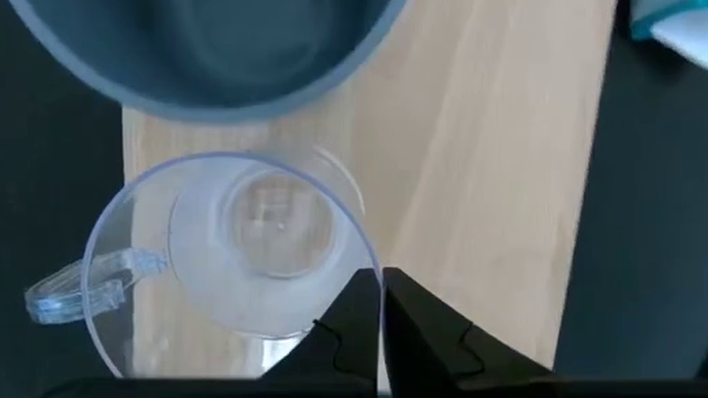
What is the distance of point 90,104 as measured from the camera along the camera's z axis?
8.44 inches

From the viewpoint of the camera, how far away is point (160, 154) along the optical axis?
0.180 metres

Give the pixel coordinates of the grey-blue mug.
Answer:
(203, 32)

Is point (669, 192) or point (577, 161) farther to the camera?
point (669, 192)

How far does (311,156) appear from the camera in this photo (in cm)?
18.6

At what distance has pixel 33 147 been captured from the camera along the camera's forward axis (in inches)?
8.46

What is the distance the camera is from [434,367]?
64 mm

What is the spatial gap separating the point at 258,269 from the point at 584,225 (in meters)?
0.187

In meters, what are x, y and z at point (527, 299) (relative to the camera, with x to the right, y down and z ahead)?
(0.079, 0.046, 0.206)

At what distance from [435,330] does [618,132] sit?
0.225m

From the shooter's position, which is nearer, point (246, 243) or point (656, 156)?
point (246, 243)

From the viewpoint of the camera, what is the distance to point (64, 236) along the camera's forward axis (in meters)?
0.224

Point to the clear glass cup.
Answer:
(239, 251)

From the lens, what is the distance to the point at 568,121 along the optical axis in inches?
7.58

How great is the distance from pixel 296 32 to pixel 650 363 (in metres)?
0.283

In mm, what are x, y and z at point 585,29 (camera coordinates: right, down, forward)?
(95, -70, 186)

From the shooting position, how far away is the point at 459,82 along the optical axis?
18.6 centimetres

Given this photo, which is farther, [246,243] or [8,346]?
[8,346]

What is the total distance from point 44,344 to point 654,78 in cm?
36.1
